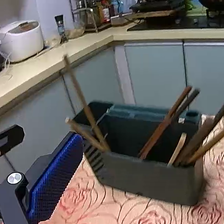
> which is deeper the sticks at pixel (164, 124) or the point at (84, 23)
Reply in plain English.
That would be the point at (84, 23).
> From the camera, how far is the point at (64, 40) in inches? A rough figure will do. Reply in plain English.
52 in from the camera.
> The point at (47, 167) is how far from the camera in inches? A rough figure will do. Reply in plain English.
Around 4 in.
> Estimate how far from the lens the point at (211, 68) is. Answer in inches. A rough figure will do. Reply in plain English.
The camera is 40 in from the point at (211, 68).
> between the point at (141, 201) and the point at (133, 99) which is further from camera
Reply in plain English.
It would be the point at (133, 99).
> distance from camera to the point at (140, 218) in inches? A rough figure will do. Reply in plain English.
Roughly 14 in.
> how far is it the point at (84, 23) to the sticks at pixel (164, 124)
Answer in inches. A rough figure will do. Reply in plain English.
Approximately 53 in.
